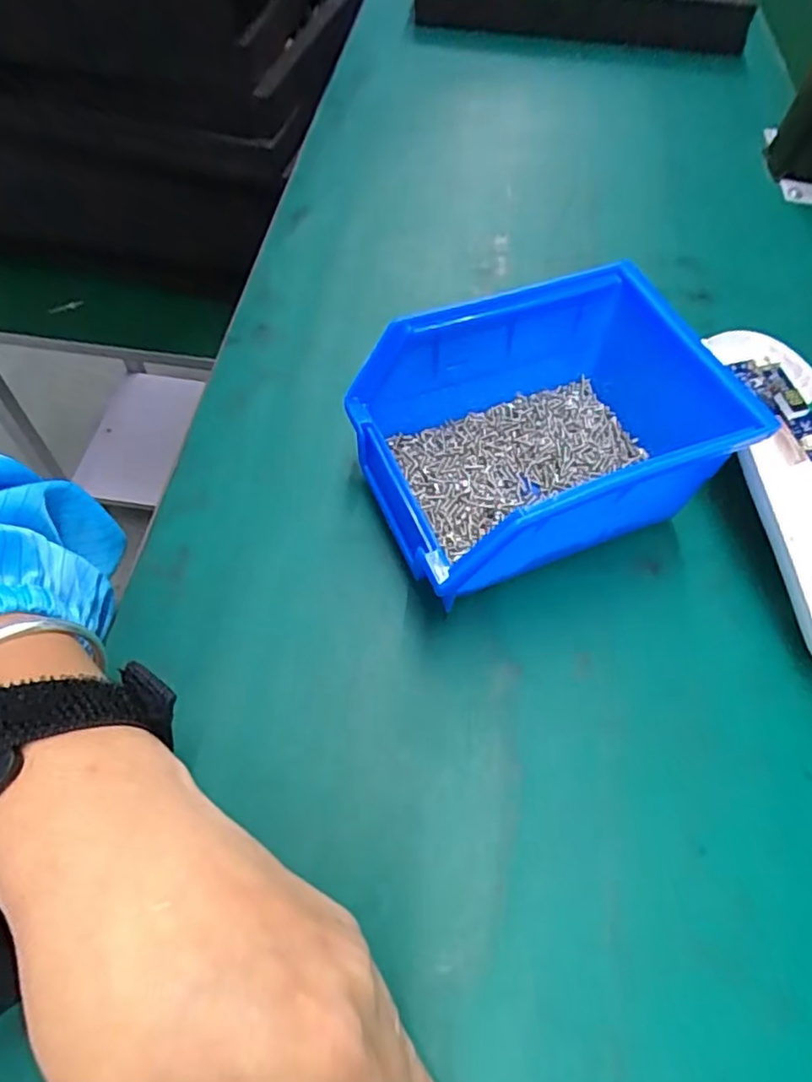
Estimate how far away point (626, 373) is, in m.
0.24
